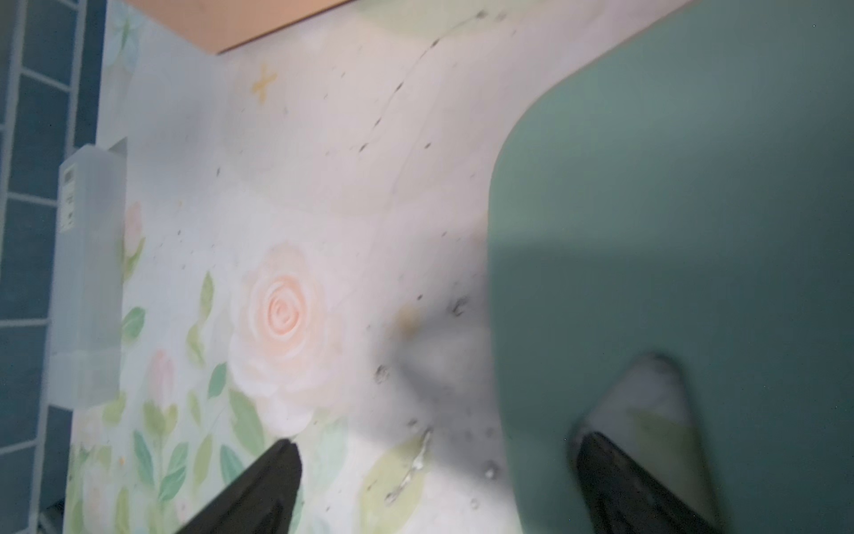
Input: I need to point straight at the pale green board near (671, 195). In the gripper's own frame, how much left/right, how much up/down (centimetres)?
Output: right 6.9 cm / up 6.8 cm
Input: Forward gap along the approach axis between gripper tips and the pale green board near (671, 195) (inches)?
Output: roughly 1.0 in
